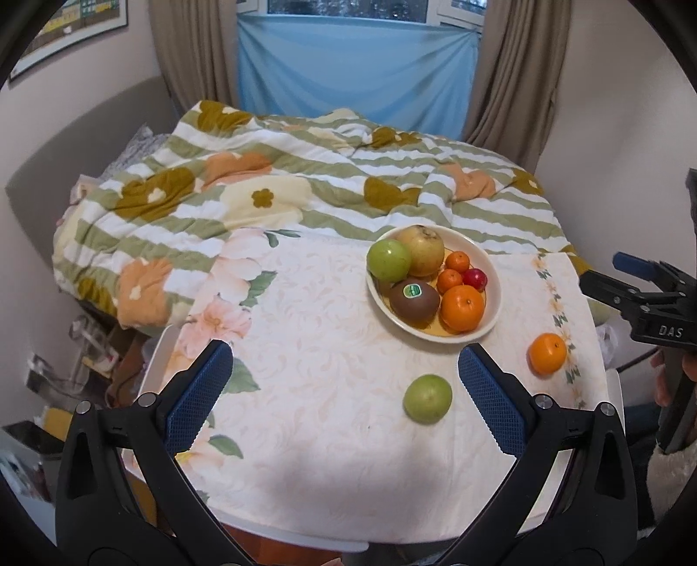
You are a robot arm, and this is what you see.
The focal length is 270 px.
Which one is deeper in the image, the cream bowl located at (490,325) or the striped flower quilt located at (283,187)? the striped flower quilt
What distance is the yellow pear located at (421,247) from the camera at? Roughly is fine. I'd say 34 cm.
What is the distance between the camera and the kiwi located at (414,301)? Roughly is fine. Roughly 31 cm from the viewpoint.
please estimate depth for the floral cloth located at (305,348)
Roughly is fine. Roughly 31 cm from the viewpoint.
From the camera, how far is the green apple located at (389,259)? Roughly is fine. About 32 cm.
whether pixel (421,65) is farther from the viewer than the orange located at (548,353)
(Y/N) Y
